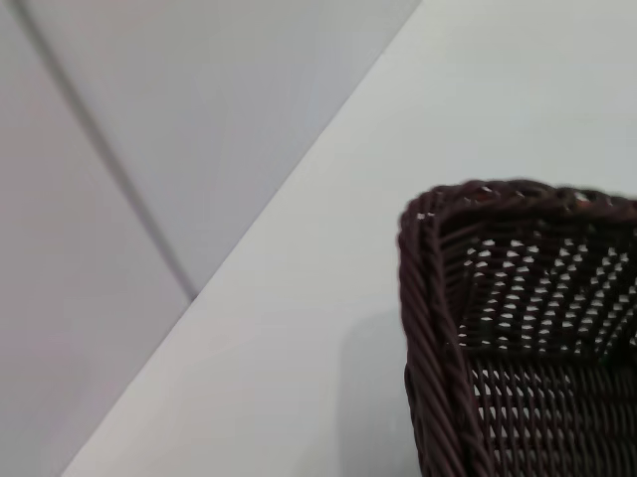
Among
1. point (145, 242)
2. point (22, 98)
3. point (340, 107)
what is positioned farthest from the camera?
point (340, 107)

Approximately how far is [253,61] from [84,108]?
0.457 feet

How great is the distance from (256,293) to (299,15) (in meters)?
0.20

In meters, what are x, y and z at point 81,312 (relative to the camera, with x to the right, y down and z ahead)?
(-0.131, 0.041, 0.346)

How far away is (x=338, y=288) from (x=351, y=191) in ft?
0.30

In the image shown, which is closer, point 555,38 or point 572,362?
point 572,362

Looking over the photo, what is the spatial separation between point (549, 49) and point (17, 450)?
513mm

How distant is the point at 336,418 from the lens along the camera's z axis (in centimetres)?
37.3

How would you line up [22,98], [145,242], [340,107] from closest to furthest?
1. [22,98]
2. [145,242]
3. [340,107]

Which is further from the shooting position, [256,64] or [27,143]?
[256,64]

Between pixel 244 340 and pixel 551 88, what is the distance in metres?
0.33

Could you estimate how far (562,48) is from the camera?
54.2 cm

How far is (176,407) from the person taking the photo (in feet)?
1.30

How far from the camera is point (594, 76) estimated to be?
1.693 ft

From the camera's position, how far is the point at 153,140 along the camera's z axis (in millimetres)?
351

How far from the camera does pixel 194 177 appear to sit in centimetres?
39.4

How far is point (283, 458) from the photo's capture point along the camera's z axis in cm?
36.3

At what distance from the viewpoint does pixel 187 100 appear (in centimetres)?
36.5

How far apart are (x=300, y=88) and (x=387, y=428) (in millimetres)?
259

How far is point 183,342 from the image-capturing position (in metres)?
0.42

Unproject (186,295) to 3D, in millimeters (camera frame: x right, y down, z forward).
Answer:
(-89, 39, 431)

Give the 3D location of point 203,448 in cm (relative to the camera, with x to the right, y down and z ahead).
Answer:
(-6.7, 12.8, 37.5)

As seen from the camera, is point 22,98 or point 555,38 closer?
point 22,98
